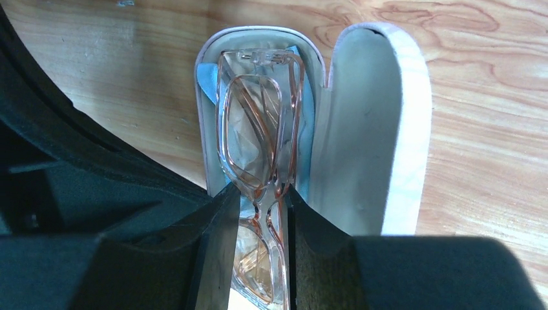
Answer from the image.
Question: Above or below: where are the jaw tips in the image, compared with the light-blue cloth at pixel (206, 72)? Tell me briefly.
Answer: The jaw tips appear below the light-blue cloth at pixel (206, 72) in the image.

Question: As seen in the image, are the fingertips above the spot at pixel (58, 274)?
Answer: Yes.

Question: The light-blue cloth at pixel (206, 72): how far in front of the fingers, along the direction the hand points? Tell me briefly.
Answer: Around 0.032 metres forward.

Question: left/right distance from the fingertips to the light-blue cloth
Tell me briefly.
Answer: Looks like 0.025 metres left.

